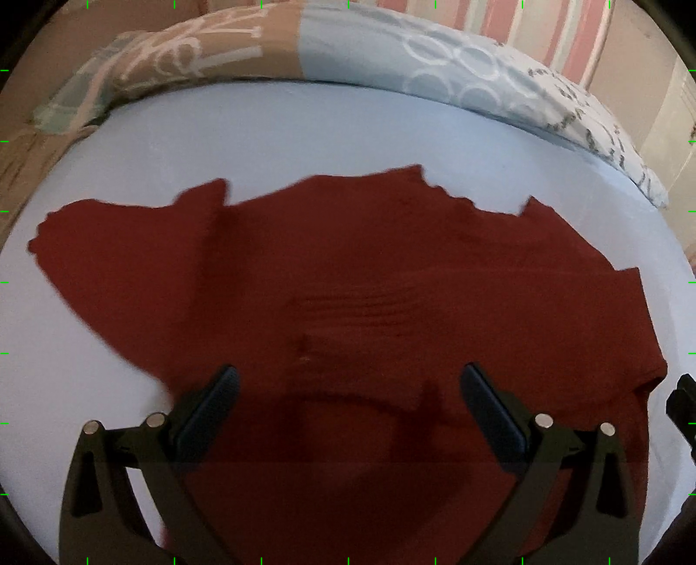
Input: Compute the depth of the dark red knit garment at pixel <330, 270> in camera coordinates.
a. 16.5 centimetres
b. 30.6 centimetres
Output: a
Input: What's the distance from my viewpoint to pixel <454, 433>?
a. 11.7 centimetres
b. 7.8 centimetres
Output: a
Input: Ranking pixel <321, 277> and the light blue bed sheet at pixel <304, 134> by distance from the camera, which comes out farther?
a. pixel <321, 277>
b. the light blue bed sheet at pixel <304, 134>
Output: b
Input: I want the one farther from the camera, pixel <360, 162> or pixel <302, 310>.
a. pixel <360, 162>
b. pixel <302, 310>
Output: a
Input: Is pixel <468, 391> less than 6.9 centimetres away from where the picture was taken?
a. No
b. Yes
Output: a
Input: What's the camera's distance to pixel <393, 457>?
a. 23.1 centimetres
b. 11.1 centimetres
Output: b
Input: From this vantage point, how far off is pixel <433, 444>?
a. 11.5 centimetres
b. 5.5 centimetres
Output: a
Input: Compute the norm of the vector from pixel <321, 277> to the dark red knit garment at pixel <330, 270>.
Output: 0.8 centimetres
